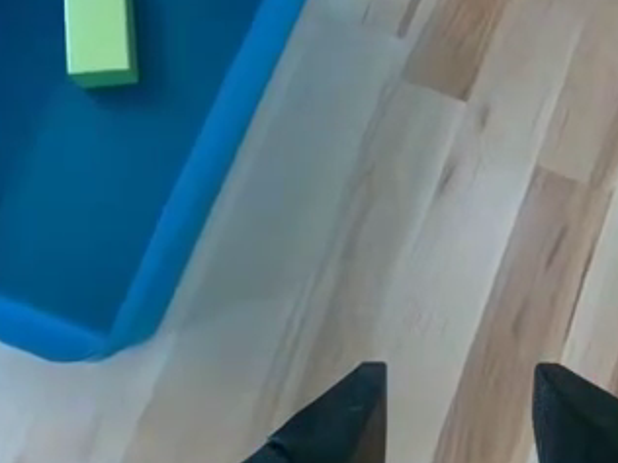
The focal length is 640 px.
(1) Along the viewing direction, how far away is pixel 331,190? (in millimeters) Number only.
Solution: 326
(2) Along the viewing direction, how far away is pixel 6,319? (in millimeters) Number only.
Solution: 310
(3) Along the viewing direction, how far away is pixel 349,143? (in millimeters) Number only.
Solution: 332
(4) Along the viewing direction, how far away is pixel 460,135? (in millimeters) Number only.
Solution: 328
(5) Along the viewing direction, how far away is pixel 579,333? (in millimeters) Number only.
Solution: 298
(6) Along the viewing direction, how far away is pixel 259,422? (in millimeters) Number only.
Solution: 303
